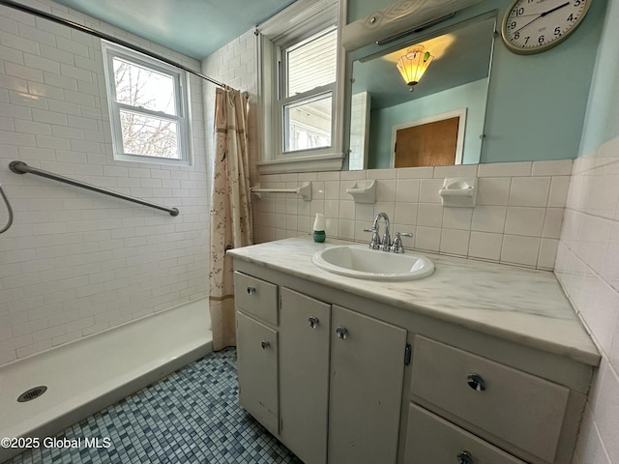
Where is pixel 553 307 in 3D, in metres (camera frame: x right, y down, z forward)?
(0.63, 0.20, 0.61)

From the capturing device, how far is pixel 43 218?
1.55m

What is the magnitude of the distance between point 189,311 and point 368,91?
2.25 m

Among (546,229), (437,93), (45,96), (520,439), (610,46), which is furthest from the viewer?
(45,96)

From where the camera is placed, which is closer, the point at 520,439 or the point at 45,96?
the point at 520,439

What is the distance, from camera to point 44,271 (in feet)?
5.21

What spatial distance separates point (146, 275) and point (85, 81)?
4.80 feet

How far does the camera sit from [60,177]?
5.05ft

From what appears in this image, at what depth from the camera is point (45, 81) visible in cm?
149

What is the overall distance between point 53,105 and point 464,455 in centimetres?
261

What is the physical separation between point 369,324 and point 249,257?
0.58 metres

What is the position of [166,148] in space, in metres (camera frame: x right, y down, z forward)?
(-1.28, -0.75, 2.14)

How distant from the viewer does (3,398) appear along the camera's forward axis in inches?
49.9

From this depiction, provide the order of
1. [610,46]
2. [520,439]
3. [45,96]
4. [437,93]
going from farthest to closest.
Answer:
1. [45,96]
2. [437,93]
3. [610,46]
4. [520,439]

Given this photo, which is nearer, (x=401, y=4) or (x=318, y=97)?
(x=401, y=4)

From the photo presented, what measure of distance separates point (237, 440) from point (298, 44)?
2390 millimetres

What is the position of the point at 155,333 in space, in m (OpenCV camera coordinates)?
(-1.21, 0.80, 1.88)

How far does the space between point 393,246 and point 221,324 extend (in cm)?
136

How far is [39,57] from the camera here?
4.78 feet

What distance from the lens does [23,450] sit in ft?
3.47

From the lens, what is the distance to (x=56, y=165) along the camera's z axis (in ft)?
5.13

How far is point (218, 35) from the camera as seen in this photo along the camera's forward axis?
1.80m

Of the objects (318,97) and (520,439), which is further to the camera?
(318,97)
